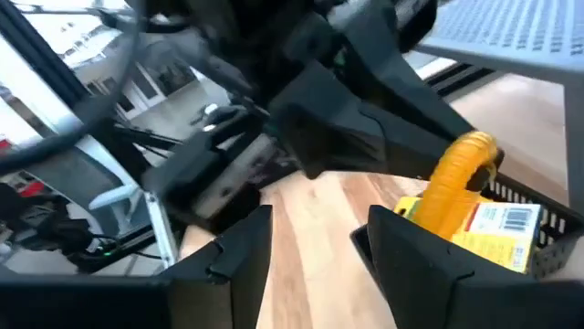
Q1. Identify whether the yellow card packet at pixel 493,229 is left or right of the gripper in the image.
A1. right

Q2. How far away along the pointing direction is the yellow card packet at pixel 493,229 from the gripper fingertips? A rough figure will do. Say it as you would aloud.
A2. ten centimetres

Q3. How far forward along the gripper's pointing direction does the black bin at pixel 547,249 sit relative to the gripper's fingertips? A rough figure will do. Say it as you would aloud.
A3. nine centimetres

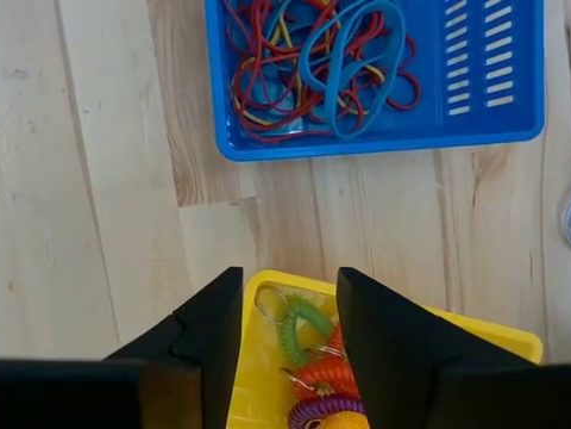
Q4. Identify whether the blue bin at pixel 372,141 is left or right of the gripper in the image.
A4. right

Q5. How far away along the pointing direction is the blue bin from the gripper fingertips? A rough figure will do. Say it as you would aloud.
A5. eight centimetres

